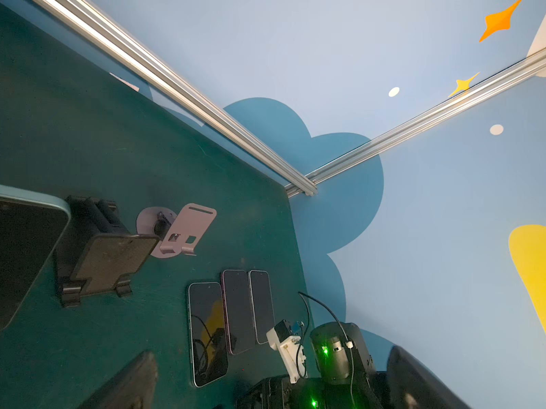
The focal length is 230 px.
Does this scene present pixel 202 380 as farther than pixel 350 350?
Yes

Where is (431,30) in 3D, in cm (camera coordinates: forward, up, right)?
(45.9, 30.1, 29.6)

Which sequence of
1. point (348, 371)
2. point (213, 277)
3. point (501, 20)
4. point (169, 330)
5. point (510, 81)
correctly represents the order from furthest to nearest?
point (510, 81) → point (501, 20) → point (213, 277) → point (169, 330) → point (348, 371)

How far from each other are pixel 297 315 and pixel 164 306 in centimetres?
39.1

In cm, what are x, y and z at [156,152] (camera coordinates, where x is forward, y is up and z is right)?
(42.4, 8.5, -21.1)

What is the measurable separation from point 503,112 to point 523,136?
0.074m

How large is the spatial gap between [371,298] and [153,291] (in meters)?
0.580

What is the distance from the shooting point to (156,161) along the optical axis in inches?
16.33

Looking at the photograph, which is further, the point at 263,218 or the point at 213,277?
the point at 263,218

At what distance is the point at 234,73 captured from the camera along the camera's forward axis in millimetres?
457

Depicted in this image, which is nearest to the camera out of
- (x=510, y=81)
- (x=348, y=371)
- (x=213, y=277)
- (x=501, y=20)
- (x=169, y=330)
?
(x=348, y=371)

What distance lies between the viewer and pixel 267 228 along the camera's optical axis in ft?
2.112

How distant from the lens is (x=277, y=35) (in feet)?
1.360

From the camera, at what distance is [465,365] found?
0.508m

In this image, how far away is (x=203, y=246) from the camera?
43.5 cm

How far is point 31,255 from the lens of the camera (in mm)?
138

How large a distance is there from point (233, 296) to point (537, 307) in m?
0.652

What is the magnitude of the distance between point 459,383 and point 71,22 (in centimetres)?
93.7

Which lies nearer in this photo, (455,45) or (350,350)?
(350,350)

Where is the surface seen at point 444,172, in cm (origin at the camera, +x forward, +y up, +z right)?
(63.3, 7.9, 46.5)

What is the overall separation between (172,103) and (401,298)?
0.712 metres

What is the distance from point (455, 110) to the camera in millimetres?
645

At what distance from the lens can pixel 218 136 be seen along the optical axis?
57.9 centimetres
